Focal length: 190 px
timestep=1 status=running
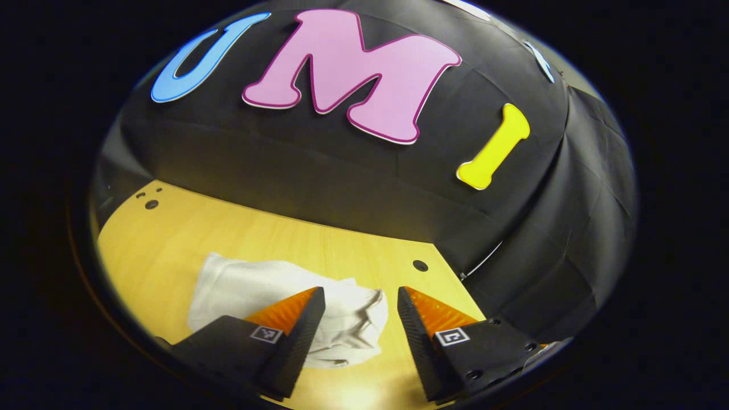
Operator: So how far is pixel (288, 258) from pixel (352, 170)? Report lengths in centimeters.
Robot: 26.4 cm
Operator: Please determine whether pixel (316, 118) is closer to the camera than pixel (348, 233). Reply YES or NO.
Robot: YES
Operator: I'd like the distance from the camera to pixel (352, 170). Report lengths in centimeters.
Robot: 37.9 cm
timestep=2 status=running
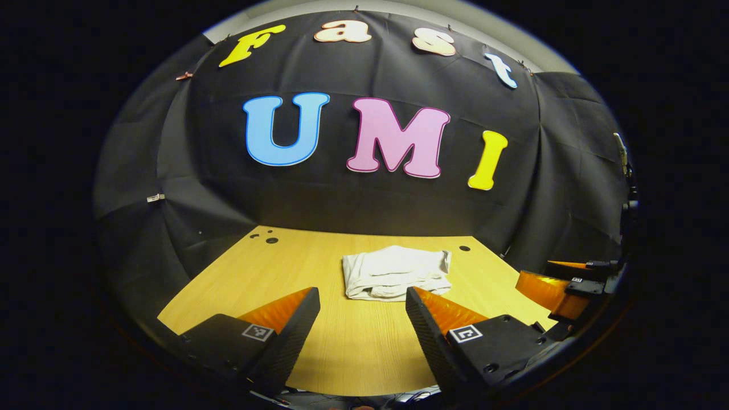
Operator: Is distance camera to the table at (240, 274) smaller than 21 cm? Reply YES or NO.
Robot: NO
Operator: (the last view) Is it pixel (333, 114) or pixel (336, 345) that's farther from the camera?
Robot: pixel (333, 114)
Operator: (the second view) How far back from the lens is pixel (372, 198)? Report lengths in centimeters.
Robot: 70.9 cm
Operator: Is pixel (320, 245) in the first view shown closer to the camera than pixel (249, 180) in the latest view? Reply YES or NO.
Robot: YES
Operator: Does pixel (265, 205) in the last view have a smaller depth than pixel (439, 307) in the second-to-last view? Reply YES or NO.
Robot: NO
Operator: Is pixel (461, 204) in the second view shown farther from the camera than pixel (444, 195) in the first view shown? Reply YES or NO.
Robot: YES
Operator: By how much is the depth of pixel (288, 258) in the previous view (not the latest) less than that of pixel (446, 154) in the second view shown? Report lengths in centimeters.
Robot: 23.4 cm
